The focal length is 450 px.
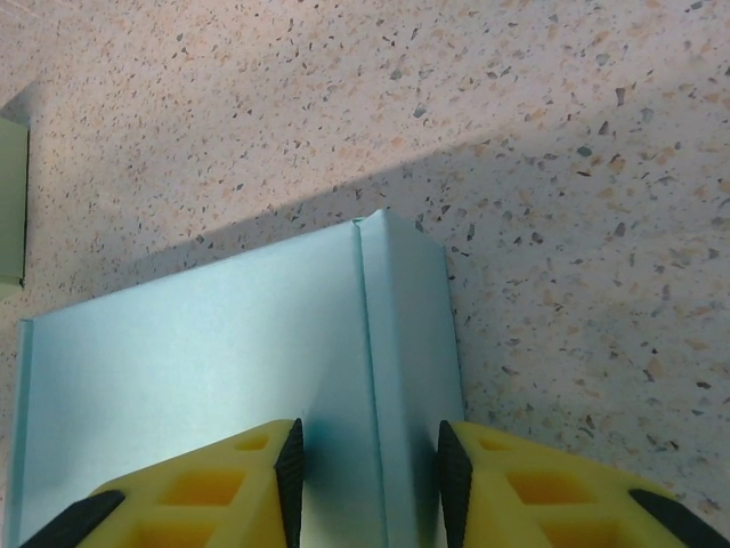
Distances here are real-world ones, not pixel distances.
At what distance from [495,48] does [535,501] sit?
0.390 ft

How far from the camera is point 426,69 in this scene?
0.140 meters

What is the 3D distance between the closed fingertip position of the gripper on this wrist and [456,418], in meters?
0.028

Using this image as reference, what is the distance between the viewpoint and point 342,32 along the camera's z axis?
0.161 m

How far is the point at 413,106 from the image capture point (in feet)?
0.462

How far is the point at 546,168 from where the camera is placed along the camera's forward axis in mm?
117

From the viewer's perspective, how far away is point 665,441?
0.096 m

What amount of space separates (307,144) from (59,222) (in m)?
0.175

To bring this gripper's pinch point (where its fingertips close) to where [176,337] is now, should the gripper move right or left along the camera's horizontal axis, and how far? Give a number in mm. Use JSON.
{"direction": "left", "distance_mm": 53}

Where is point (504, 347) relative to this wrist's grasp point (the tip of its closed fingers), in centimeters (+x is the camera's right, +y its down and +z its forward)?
(3.5, -1.7, 2.3)

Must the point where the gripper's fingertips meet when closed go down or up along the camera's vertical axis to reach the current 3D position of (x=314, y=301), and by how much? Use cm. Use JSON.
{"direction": "up", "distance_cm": 2.9}

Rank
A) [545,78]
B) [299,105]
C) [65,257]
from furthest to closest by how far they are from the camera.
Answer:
[65,257] → [299,105] → [545,78]

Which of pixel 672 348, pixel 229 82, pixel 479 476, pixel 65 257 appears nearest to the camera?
pixel 479 476

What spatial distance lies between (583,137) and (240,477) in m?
0.110

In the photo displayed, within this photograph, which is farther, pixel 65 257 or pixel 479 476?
pixel 65 257

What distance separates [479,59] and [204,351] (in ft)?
0.372

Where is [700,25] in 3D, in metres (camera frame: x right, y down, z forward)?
(0.078, -0.059, 0.104)

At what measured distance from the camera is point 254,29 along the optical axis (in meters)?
0.186

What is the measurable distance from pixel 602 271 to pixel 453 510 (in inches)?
2.58

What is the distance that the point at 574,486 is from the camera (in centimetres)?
6.6

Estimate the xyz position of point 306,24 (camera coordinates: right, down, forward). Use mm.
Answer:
(-23, -98, 171)

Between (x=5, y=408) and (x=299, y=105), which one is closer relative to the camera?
(x=299, y=105)

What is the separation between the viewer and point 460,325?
12.3 centimetres

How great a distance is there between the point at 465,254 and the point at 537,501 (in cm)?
6.9

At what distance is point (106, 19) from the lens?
254mm

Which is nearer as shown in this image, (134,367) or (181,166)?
(134,367)

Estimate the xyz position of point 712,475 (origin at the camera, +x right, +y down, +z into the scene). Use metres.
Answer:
(0.071, 0.041, 0.091)
